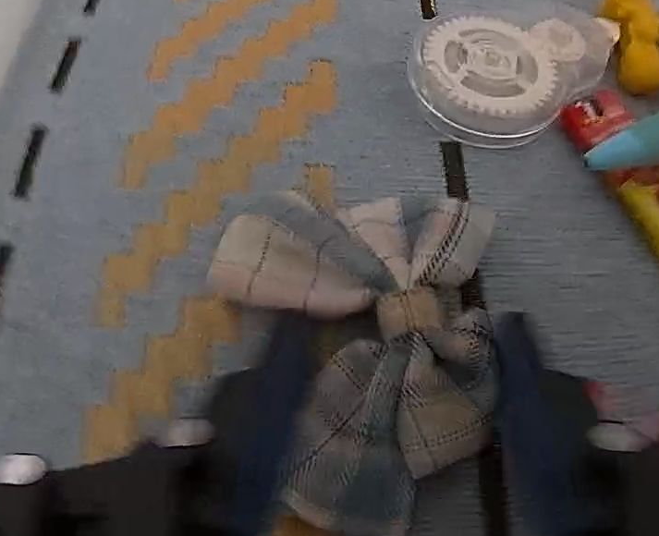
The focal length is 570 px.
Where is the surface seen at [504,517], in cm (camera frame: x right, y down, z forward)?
(3.6, 5.5, 11.0)

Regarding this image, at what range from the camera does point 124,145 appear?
15.0cm

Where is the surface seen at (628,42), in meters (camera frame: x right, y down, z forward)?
(0.096, -0.071, 0.153)

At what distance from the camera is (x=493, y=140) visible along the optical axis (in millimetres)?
148

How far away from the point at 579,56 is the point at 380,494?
133 millimetres

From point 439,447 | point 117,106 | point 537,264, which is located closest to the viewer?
point 439,447

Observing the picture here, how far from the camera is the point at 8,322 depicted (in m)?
0.13

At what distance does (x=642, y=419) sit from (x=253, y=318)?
0.10m

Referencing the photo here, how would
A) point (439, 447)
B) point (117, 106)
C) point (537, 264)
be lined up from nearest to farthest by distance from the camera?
point (439, 447) < point (537, 264) < point (117, 106)

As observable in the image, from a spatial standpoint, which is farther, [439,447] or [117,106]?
[117,106]

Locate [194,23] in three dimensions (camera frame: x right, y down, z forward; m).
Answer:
(-0.046, -0.078, 0.171)

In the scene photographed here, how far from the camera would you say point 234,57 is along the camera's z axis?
0.537 ft

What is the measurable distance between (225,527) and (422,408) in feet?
0.17

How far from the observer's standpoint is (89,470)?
8.2 cm

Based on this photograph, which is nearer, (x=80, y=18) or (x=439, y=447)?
(x=439, y=447)

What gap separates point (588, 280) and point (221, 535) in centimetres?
10.5

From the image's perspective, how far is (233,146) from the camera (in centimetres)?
15.0

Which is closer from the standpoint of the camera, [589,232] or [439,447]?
[439,447]

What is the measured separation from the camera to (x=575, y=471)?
7.7 cm

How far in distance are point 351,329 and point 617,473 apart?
2.67 inches

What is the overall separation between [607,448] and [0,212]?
157 mm

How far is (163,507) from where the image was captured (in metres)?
0.07

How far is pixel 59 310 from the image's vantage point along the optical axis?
131mm
